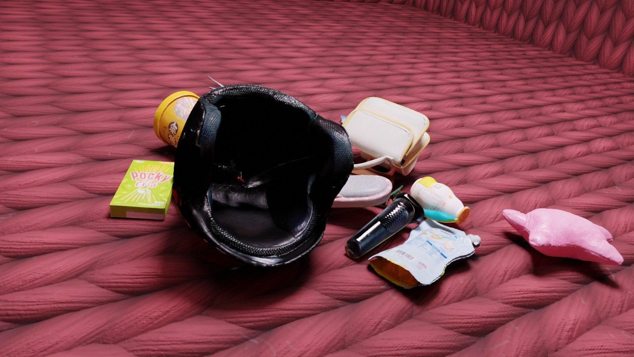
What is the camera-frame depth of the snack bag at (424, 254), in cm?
72.2
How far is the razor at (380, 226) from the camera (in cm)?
75.3
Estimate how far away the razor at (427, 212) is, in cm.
80.6
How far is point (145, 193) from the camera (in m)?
0.775
